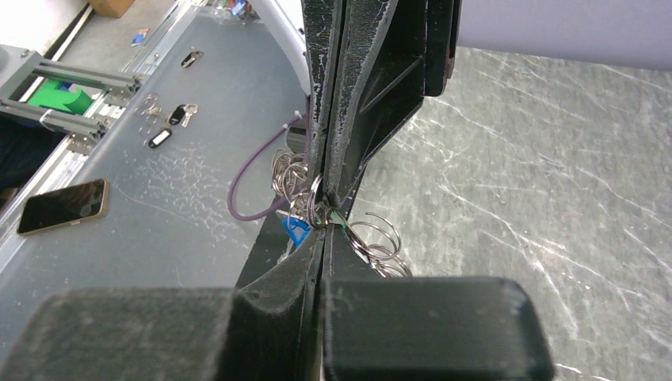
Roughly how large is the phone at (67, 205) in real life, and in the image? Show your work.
Actual size ≈ 15.6 cm
Opposite edges: (20, 217), (106, 197)
Size in pixels = √((106 − 20)² + (217 − 197)²) = 88 px
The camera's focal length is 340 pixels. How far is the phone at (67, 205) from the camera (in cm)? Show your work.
Depth = focal length × actual size ÷ size in pixels = 340 × 15.6 ÷ 88 = 60.3 cm
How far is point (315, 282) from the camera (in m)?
0.085
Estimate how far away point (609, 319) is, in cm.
41.0
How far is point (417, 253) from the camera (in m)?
0.477
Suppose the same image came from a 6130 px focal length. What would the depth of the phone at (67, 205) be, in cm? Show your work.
Depth = focal length × actual size ÷ size in pixels = 6130 × 15.6 ÷ 88 = 1086.7 cm
